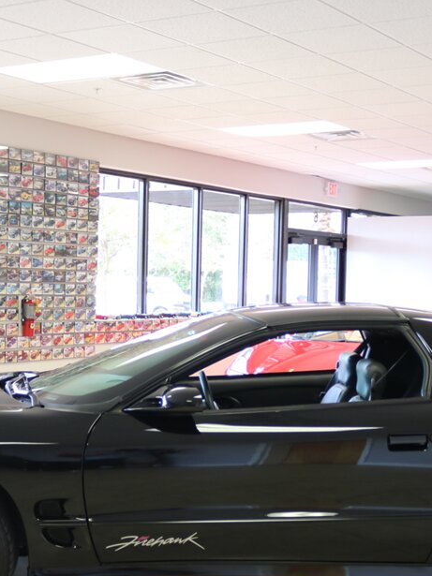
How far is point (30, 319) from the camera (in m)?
9.27
